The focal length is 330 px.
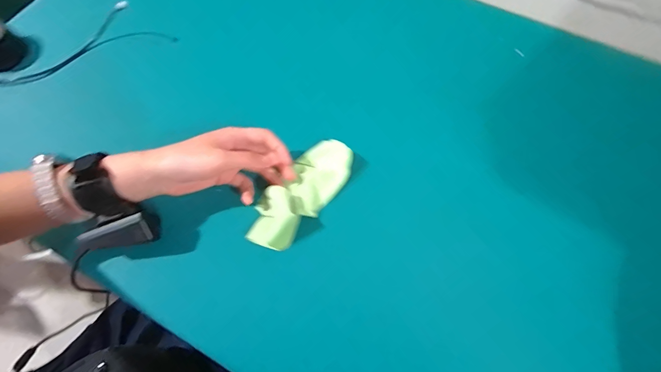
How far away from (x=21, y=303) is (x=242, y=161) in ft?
3.962

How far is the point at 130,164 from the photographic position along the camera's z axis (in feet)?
1.028

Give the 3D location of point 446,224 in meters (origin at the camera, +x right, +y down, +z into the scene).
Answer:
(0.185, 0.061, 0.525)

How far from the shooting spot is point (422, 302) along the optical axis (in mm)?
492

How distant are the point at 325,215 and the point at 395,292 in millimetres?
170

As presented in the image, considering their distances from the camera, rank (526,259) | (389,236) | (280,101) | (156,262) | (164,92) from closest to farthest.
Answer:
(156,262)
(526,259)
(389,236)
(164,92)
(280,101)

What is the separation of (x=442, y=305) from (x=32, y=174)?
503mm

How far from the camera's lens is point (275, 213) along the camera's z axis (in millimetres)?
368

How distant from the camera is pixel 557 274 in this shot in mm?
411

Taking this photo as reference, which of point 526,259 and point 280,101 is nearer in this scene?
point 526,259

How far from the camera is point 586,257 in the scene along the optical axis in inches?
15.71

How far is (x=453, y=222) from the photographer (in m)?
0.523

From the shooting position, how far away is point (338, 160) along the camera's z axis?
386 mm

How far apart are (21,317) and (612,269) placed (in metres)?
1.508

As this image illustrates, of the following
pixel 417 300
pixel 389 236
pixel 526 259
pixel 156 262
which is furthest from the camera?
pixel 389 236

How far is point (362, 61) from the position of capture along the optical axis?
0.632 m

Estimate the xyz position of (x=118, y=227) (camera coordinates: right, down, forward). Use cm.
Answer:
(-21.1, 4.1, 32.9)

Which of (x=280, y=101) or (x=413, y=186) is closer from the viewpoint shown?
(x=413, y=186)

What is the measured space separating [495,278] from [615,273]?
130 mm

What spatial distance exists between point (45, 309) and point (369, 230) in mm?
1159

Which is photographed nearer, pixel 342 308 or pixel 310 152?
pixel 310 152

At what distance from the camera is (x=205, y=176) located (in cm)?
33.9

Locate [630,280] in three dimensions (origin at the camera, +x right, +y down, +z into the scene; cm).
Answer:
(32.5, 10.2, 35.8)
